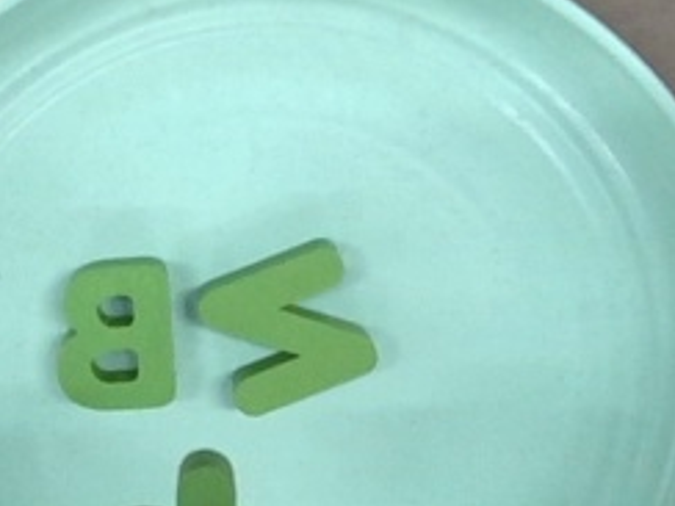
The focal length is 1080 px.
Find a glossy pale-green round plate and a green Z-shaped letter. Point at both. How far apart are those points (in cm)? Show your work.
Glossy pale-green round plate: at (214, 95), depth ~ 21.9 cm
Green Z-shaped letter: at (325, 352), depth ~ 22.2 cm
Offset across the image ~ 5.8 cm
Depth offset = 22.2 - 21.9 = 0.3 cm
Distance = sqrt(offset across the image**2 + depth offset**2) = sqrt(5.8**2 + 0.3**2) = 5.8 cm
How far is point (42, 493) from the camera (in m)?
0.232
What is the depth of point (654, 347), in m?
0.223
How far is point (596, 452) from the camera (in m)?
0.230
